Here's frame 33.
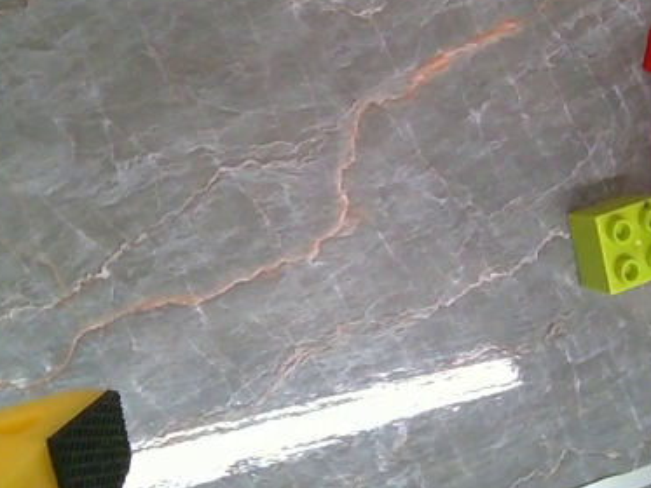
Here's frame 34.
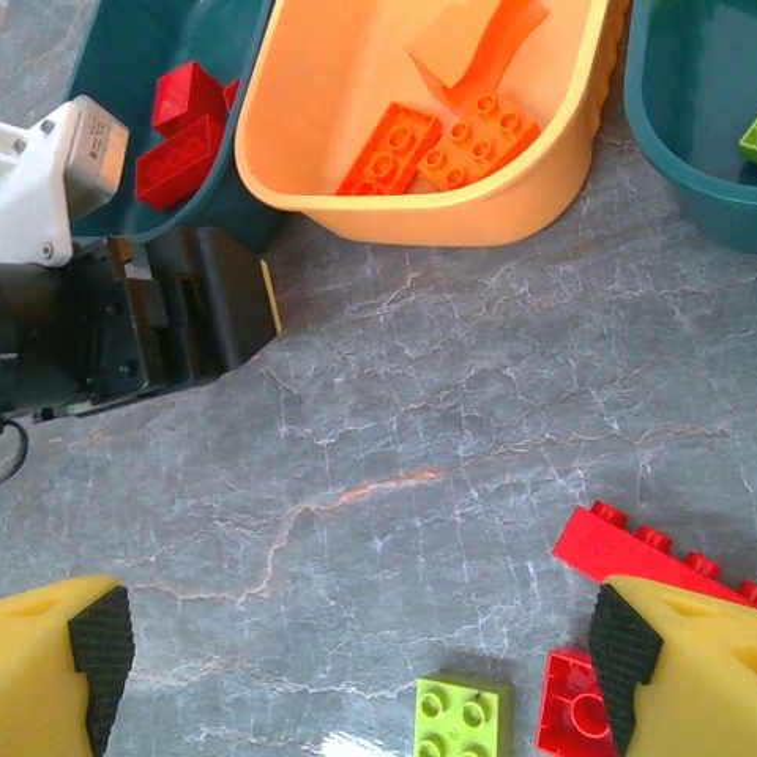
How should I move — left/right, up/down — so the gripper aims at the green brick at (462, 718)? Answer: Right: 0.04 m and down: 0.13 m.
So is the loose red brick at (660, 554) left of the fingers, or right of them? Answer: Right.
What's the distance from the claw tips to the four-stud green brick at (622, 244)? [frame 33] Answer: Approx. 0.19 m.
